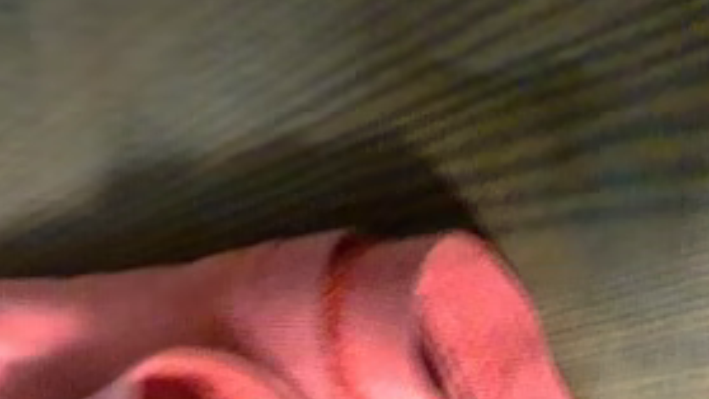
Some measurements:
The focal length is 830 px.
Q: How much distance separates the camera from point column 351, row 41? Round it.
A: About 0.12 meters.
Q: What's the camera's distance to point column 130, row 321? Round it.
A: About 0.15 meters.
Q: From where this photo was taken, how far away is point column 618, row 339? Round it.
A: About 0.12 meters.
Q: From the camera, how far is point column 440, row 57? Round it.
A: About 0.12 meters.
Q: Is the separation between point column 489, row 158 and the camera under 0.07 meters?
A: No.
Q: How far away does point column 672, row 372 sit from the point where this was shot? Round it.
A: About 0.12 meters.
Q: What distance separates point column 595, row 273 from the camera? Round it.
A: About 0.12 meters.
